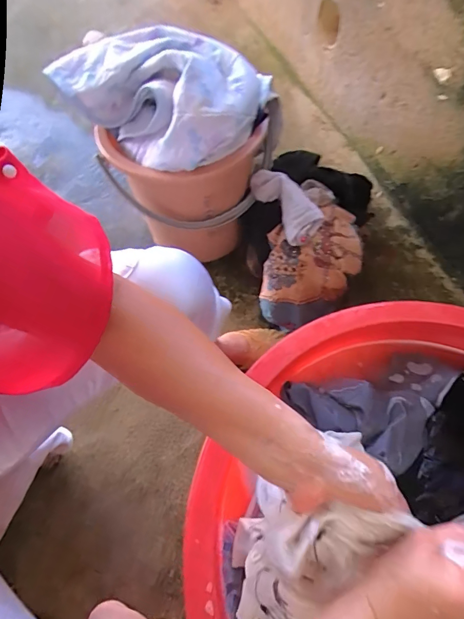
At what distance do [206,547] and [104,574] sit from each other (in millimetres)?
214

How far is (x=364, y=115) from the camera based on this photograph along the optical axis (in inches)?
35.50

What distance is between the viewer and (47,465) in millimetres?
680

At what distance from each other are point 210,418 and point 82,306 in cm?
12.8

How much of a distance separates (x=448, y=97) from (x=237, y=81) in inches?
15.67

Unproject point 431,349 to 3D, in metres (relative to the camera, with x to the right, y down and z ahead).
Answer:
(0.339, 0.068, 0.668)

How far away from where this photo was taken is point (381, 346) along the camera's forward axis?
0.67 meters

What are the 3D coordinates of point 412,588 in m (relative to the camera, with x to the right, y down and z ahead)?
(0.124, 0.191, 0.271)

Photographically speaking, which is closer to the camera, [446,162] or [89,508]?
[89,508]

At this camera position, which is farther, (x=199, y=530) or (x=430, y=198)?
(x=430, y=198)

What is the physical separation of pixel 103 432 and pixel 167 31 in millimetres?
679

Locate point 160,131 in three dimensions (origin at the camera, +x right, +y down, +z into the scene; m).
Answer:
(-0.106, -0.266, 0.589)

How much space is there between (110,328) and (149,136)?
0.41 metres

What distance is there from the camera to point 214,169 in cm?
62.8

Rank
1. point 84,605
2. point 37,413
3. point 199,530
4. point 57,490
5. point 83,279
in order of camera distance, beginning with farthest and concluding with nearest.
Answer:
point 57,490 → point 84,605 → point 199,530 → point 37,413 → point 83,279

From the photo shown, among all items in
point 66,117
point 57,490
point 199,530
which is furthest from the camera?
point 66,117

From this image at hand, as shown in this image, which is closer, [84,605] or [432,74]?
[84,605]

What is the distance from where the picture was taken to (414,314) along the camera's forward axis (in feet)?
2.09

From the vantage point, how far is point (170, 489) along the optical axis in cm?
67.3

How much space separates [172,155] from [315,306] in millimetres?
369

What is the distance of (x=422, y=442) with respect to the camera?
23.47 inches

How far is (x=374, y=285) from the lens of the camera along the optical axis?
830mm

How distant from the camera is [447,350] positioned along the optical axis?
66.5cm
